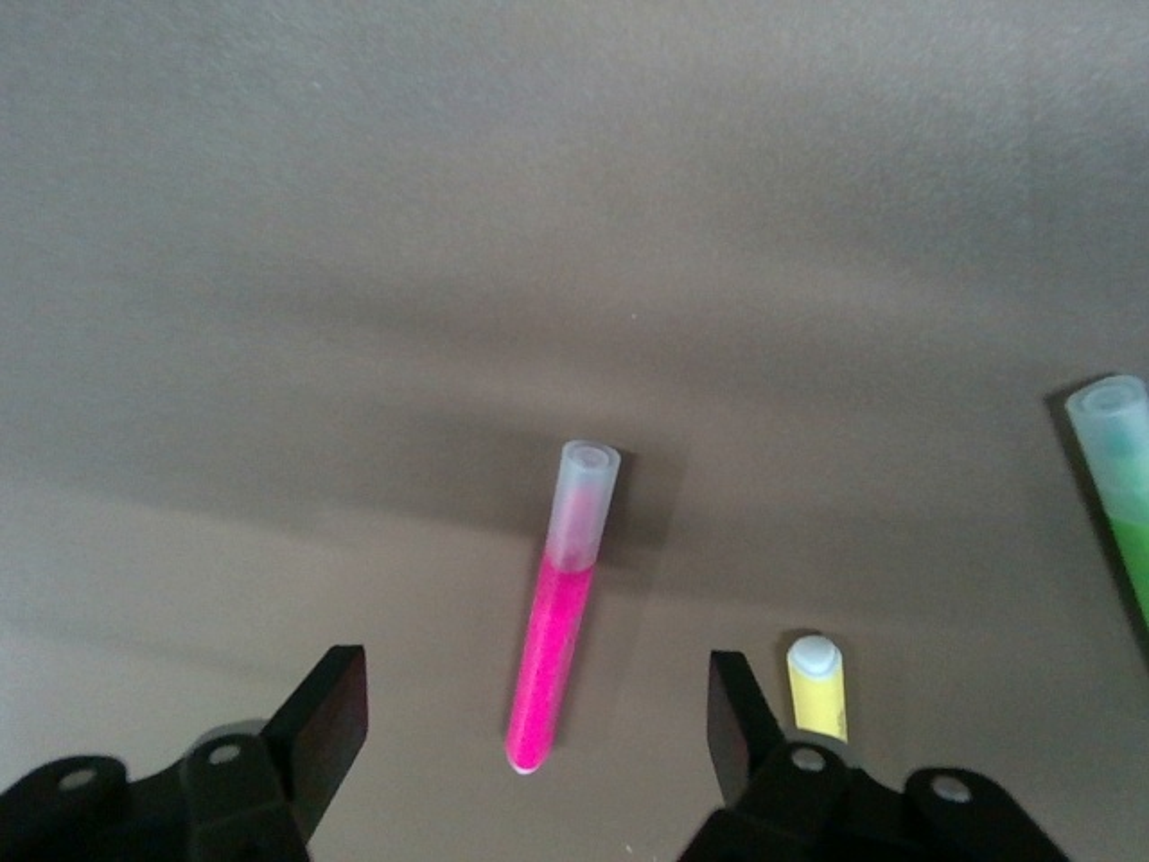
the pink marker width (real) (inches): 0.6
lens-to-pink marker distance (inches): 8.3
